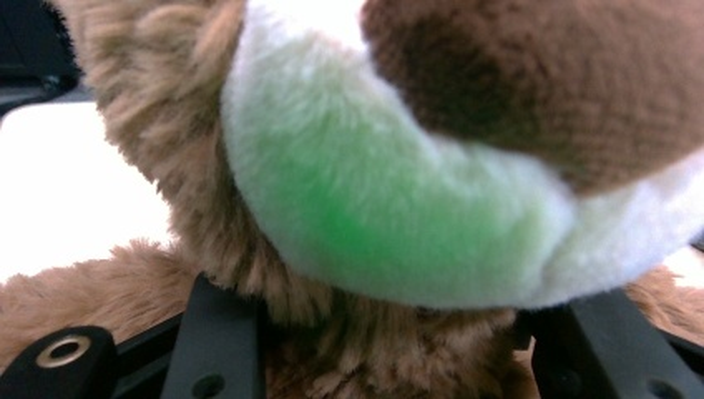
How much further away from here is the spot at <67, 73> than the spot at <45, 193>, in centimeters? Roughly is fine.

Roughly 105 centimetres farther from the camera.

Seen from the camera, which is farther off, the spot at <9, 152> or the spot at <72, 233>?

Farther: the spot at <9, 152>

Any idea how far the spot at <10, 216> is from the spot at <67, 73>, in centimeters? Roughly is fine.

They're about 143 centimetres apart.

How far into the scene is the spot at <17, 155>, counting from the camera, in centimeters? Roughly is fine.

It's about 31 centimetres away.

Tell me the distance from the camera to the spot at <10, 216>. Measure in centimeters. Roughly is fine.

27 centimetres, roughly.

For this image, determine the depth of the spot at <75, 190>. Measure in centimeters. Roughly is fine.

30 centimetres or so.

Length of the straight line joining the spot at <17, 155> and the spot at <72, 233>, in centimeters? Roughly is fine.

Close to 11 centimetres.

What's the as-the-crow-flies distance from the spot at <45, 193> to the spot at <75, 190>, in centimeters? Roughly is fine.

Estimated: 2 centimetres.

